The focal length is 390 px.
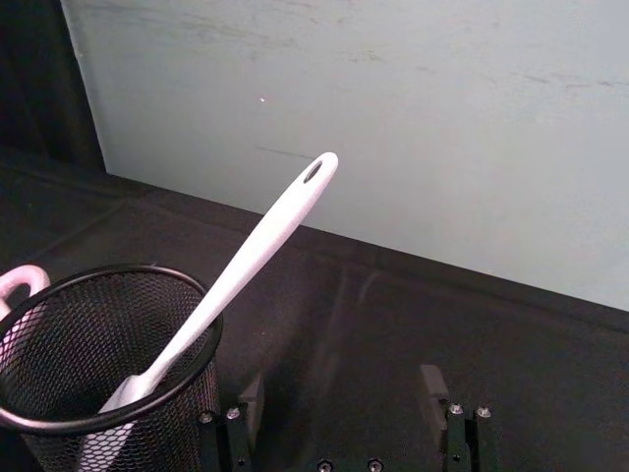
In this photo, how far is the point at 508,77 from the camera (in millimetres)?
548

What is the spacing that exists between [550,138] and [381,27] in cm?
30.0

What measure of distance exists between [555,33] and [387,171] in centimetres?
30.2

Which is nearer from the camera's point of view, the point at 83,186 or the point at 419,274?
the point at 419,274

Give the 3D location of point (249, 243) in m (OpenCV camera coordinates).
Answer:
(-0.025, 0.003, 0.150)

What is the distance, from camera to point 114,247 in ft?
1.208

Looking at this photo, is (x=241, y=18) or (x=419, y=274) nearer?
(x=419, y=274)

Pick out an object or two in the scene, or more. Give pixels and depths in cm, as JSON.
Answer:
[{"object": "cup", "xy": [107, 344], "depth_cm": 20.0}]

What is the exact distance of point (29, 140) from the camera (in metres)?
0.802

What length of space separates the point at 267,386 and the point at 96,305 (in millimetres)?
126

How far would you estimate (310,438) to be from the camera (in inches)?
9.35

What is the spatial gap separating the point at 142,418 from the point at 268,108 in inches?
24.91

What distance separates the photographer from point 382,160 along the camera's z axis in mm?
677

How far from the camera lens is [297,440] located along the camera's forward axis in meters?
0.236

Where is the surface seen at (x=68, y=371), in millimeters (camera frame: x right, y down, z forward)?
(-118, 65, 184)

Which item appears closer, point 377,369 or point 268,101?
point 377,369

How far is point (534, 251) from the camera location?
670 mm

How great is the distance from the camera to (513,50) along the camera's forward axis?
1.742 ft
